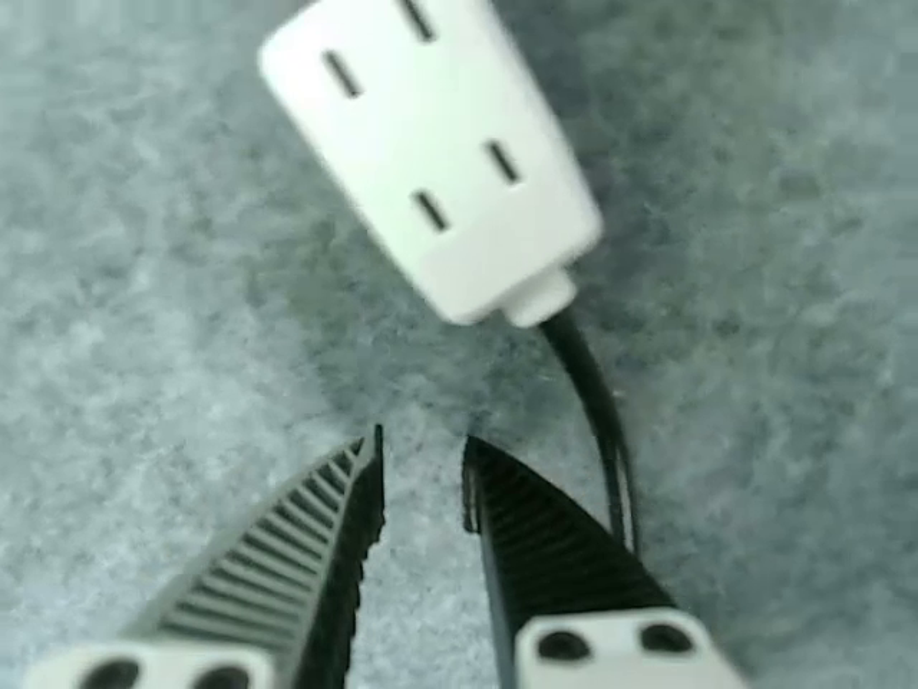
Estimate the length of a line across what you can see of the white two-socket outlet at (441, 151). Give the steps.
Physical span ≈ 2.7 cm
Edges: (358, 210), (536, 86)
Span in pixels = sqrt((536 - 358)^2 + (210 - 86)^2) = 217 px
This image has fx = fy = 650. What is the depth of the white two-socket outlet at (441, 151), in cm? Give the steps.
Depth = focal length * physical span / span in pixels = 650 * 2.7 / 217 = 8.1 cm
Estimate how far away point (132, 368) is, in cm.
11.1
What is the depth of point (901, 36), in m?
0.095
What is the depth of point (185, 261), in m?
0.104
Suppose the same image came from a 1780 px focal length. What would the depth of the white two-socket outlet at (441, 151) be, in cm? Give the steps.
Depth = focal length * physical span / span in pixels = 1780 * 2.7 / 217 = 22.1 cm
